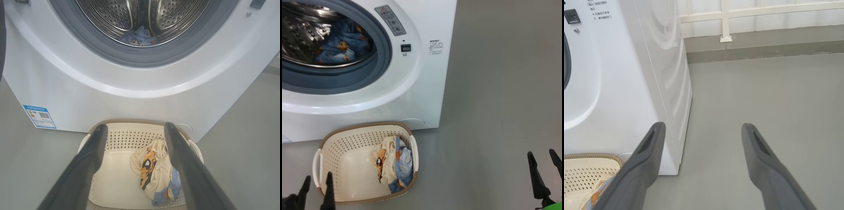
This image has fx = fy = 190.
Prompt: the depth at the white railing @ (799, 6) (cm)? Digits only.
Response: 98.7

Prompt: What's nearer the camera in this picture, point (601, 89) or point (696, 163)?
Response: point (601, 89)

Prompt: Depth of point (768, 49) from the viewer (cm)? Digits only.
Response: 104.8

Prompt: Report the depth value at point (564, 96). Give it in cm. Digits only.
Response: 41.0

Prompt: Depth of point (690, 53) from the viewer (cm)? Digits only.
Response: 107.3

